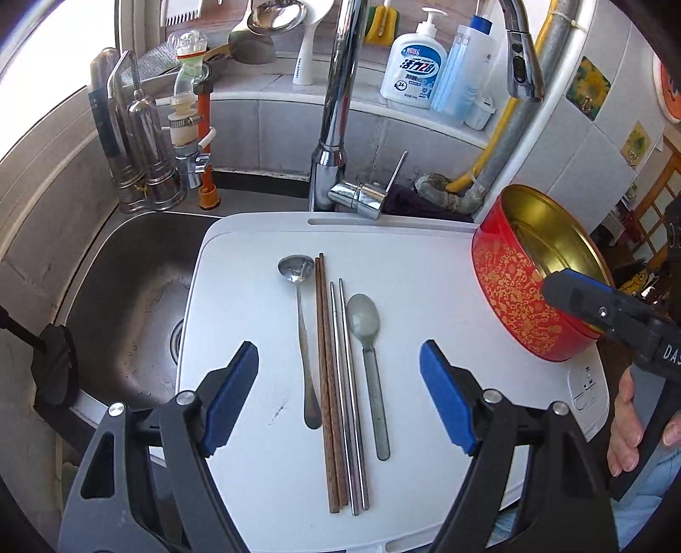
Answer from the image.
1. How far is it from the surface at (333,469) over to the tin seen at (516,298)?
Looks like 25.3 cm.
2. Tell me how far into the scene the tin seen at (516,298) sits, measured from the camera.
24.2 cm, roughly.
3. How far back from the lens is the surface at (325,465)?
Somewhere near 16.9 cm.
